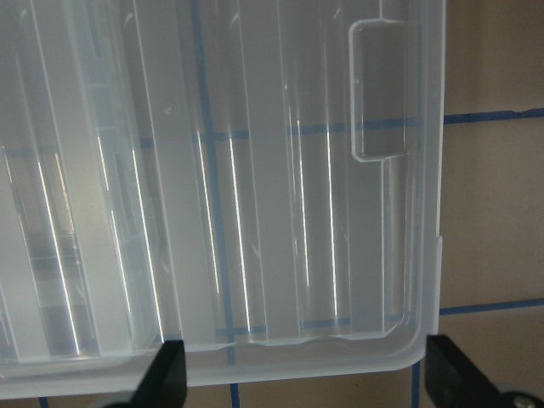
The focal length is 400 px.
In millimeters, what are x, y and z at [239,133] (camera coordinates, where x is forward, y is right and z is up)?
(358, -31, 64)

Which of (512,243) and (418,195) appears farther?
(512,243)

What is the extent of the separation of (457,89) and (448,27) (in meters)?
0.07

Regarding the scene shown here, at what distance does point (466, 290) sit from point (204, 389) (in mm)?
357

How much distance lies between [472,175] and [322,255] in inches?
8.73

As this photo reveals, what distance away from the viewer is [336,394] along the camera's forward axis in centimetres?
52.5

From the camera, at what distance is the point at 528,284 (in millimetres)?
497

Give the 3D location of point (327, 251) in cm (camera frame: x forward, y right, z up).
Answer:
(36.6, 5.0, -4.4)

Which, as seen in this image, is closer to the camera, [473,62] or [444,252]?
[473,62]

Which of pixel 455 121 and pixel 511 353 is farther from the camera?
pixel 511 353

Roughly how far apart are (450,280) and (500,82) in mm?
237

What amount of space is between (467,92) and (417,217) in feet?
0.79

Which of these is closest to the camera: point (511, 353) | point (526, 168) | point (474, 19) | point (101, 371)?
point (101, 371)

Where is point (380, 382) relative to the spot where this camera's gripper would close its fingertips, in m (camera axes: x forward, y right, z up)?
(0.363, 0.129, -0.180)

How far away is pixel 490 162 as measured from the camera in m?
0.46

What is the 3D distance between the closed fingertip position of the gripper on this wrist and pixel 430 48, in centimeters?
19.0

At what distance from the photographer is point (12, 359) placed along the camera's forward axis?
303mm

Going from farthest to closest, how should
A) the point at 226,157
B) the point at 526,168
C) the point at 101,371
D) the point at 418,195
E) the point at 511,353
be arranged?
the point at 511,353 > the point at 526,168 > the point at 226,157 > the point at 101,371 > the point at 418,195

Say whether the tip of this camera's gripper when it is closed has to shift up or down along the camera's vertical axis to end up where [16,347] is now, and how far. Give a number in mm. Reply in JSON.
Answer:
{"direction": "down", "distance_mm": 57}

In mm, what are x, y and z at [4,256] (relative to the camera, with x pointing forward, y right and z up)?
(343, -235, -46)

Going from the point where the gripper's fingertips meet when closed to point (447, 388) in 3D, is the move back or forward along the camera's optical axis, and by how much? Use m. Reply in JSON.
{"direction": "back", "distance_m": 0.033}

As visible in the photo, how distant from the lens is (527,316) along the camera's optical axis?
0.51 meters

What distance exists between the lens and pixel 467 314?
50.3 cm

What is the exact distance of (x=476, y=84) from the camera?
434 millimetres

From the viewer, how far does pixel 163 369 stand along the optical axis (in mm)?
123

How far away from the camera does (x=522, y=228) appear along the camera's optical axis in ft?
1.57

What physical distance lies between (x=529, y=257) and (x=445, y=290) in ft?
0.36
